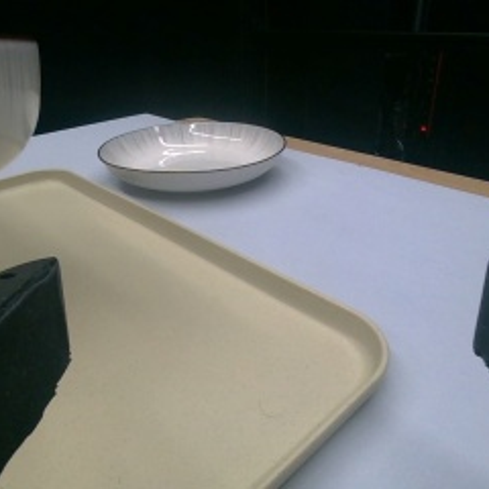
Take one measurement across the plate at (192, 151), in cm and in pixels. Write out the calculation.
Actual size: about 16.6 cm
Opposite edges: (98, 155), (280, 155)
Size in pixels = 280 - 98 = 182 px
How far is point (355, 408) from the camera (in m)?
0.172
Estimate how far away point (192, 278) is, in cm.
27.0
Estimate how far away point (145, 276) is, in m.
0.273
